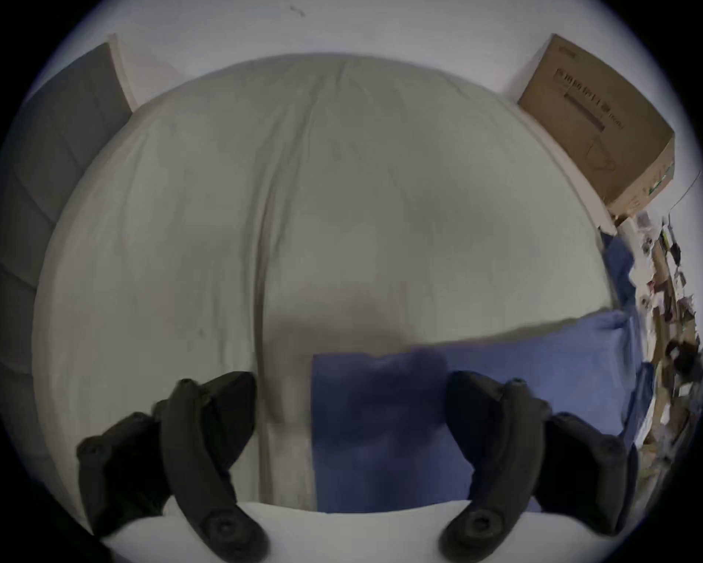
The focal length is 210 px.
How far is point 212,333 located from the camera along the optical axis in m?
0.09

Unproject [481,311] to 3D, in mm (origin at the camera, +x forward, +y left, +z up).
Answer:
(109, -77, -18)

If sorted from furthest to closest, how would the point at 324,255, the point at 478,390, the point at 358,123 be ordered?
the point at 358,123 > the point at 324,255 > the point at 478,390

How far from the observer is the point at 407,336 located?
0.10 meters

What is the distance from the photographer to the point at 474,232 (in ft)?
0.43

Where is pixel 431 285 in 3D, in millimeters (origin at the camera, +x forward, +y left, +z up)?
(111, -45, -2)

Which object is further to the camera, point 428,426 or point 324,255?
point 324,255

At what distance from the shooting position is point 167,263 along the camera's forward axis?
0.10 m

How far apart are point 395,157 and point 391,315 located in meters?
0.13

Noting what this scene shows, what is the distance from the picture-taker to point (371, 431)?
7.8 centimetres

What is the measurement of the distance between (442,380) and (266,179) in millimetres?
164

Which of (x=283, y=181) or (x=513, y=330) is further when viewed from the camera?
(x=283, y=181)

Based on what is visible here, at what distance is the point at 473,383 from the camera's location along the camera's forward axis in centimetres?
7.2

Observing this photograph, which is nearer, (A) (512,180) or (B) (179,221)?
(B) (179,221)

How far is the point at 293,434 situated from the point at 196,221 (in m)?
0.14

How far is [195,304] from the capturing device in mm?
94

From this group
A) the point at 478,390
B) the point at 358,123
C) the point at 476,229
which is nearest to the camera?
the point at 478,390

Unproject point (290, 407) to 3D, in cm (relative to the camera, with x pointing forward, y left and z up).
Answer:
(8.3, 2.8, -5.8)

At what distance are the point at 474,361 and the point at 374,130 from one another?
0.20m

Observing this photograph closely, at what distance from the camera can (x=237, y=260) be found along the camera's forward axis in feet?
0.35

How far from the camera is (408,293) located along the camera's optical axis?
108 mm

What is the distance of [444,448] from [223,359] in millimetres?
118

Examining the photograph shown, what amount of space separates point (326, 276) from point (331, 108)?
201mm
